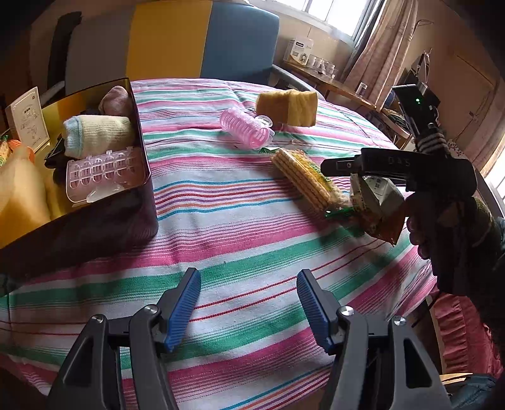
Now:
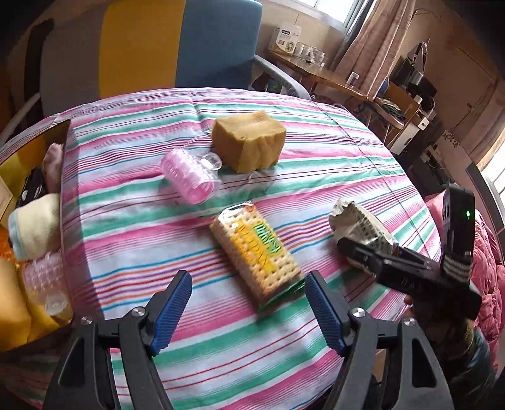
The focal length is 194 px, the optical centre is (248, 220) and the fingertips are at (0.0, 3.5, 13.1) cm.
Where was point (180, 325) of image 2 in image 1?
[249, 234]
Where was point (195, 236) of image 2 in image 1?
[256, 168]
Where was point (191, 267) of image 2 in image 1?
[256, 188]
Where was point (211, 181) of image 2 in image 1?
[268, 129]
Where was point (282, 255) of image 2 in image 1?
[333, 185]
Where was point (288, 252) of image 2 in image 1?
[335, 186]
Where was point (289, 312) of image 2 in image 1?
[345, 233]
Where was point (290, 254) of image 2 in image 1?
[337, 188]
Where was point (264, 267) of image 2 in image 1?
[323, 186]
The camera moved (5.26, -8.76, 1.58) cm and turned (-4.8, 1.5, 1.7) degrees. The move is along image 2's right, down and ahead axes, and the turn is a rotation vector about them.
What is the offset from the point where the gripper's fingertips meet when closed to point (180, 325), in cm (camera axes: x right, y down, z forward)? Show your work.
Same point in image 1: (249, 234)
Lens distortion: too large to triangulate
Estimated depth ~ 13.4 cm
Right of the camera ~ -5.6 cm
Down from the camera ~ 8.6 cm
Offset = (right, down, depth) - fingertips = (-5.6, 8.6, 13.4) - (0.0, 3.5, 13.1) = (-5.6, 5.1, 0.3) cm
If I closed now, would that point be between the fingertips? no
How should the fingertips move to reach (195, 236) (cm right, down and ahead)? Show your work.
Same point in image 1: (256, 168)
Lens distortion: small
Without the rotation = (256, 168) rotated by (4.8, -1.5, -1.7) degrees = (249, 150)
Shift in y = 150 - 236 = -86 px
Pixels from centre = 150 - 220 = -70 px
Depth = (focal length * move down - pixels from centre * move ahead) / shift = (194 * (-8.76) - (-70) * 1.58) / (-86) = (-1699.44 - (-110.6)) / (-86) = -1588.84 / (-86) = 18.5 cm
Right of the camera = (x - centre x) * depth / focal length = (195 - 248) * 18.5 / 194 = -5.1 cm
Down from the camera = (y - centre y) * depth / focal length = (236 - 220) * 18.5 / 194 = 1.5 cm
Offset = (right, down, depth) - fingertips = (-5.1, 1.5, 18.5) - (0.0, 3.5, 13.1) = (-5.1, -2.0, 5.4) cm
If I closed now, would that point be between the fingertips? no
